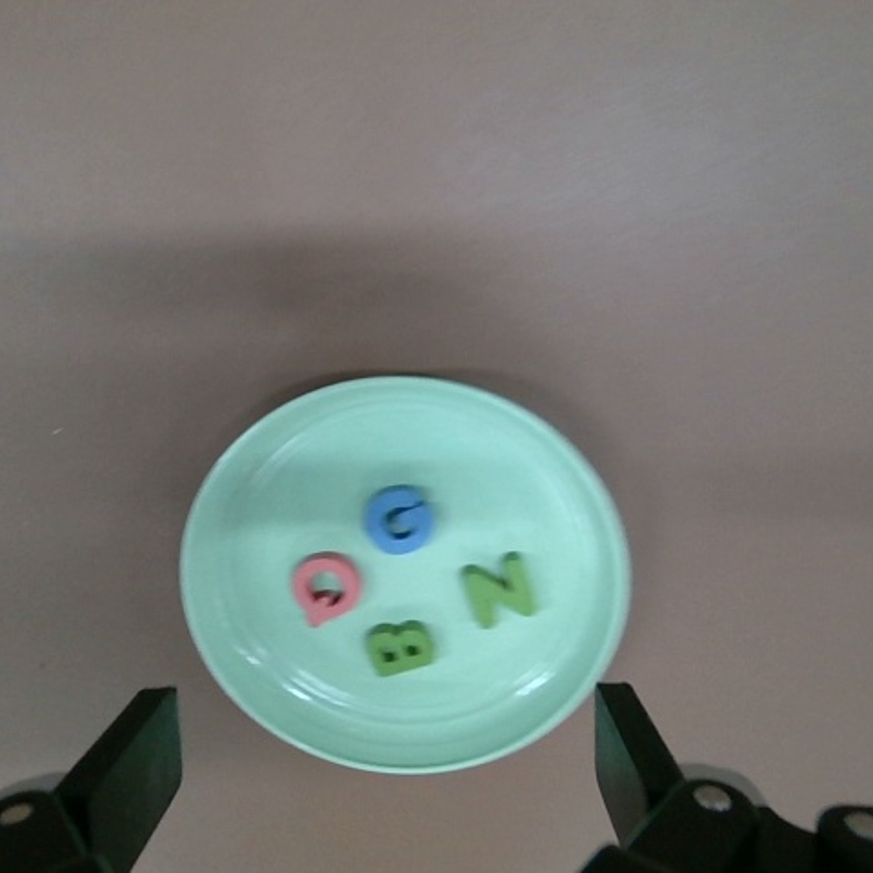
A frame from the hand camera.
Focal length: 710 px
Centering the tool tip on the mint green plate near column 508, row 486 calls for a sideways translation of 46 millimetres to the right.
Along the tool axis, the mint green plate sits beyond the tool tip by 159 millimetres.
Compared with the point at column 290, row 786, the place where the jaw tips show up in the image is higher.
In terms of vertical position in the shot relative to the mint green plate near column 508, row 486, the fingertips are further down.
